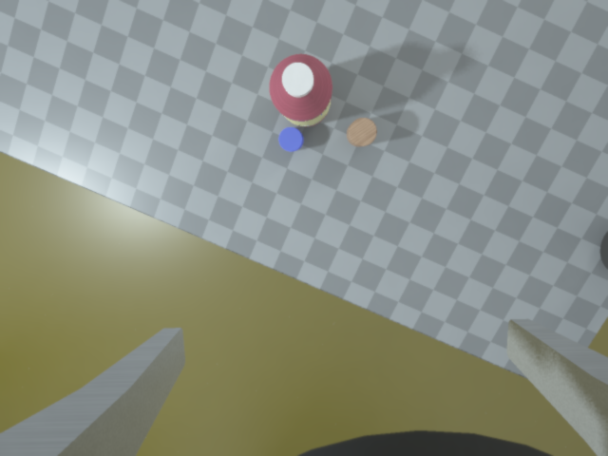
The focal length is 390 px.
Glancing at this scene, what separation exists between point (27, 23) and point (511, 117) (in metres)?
0.672

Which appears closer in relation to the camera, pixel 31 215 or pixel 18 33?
pixel 18 33

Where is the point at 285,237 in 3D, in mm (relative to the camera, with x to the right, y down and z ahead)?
(-27, 15, 569)

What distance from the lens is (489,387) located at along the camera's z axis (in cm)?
125.8

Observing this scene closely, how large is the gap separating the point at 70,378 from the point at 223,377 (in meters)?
0.534

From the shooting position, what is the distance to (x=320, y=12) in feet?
1.668

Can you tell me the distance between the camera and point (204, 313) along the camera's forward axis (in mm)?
1258

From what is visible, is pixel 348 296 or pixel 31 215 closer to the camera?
pixel 348 296

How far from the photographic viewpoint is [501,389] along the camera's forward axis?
125.8 centimetres

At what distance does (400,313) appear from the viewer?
582 millimetres

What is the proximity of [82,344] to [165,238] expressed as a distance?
0.483m

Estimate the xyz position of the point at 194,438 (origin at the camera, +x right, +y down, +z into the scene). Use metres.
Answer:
(-0.384, 0.735, 1.350)

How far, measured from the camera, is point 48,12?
0.525 meters

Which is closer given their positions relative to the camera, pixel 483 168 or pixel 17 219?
pixel 483 168

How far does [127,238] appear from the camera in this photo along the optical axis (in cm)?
122.3

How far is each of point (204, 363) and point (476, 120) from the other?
1.127 metres

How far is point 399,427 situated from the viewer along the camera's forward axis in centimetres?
130.2

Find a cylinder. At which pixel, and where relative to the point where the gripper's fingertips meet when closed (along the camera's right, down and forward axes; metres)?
(361, 132), offset (0.059, -0.155, 0.362)

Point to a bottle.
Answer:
[301,89]
